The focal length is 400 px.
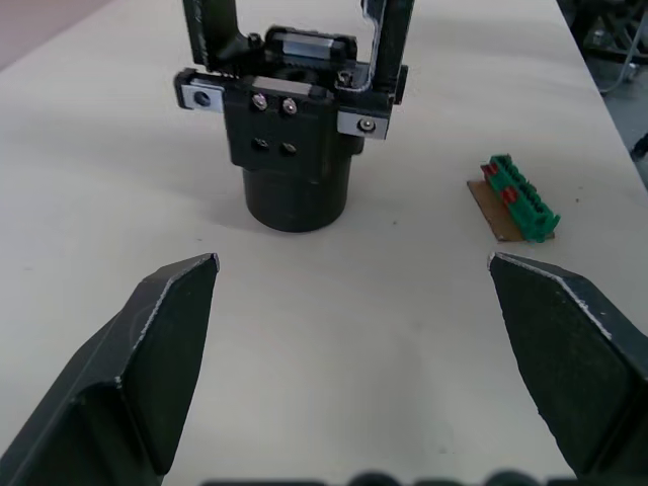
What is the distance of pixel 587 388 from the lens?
0.216 ft

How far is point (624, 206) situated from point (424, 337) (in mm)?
139

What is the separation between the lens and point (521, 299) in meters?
0.087

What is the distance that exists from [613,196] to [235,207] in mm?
192

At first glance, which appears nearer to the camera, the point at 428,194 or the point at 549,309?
the point at 549,309

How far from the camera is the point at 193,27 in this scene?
0.127 m

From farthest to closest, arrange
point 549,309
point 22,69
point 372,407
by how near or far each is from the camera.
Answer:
point 22,69
point 372,407
point 549,309

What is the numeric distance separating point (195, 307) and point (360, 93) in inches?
3.39

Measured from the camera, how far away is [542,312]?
0.079 m

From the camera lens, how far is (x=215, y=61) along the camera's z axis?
5.29 inches

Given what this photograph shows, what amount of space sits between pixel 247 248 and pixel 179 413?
0.098 meters

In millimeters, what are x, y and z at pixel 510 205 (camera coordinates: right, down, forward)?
(88, -17, 185)

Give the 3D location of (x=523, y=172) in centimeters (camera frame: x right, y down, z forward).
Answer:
(10.8, -3.7, 21.3)

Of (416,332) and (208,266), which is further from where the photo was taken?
(416,332)

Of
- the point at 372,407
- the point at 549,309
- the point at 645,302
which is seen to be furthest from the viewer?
the point at 645,302

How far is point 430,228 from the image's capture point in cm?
18.1

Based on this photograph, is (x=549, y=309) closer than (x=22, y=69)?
Yes

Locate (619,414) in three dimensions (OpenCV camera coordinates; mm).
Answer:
(45, 27, 60)

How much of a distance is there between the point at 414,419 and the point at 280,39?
140 millimetres

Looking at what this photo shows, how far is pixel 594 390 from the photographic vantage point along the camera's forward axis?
0.064 m

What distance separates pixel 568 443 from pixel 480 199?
143 millimetres

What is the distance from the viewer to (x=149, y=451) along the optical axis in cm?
6.5

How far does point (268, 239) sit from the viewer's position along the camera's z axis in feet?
0.569
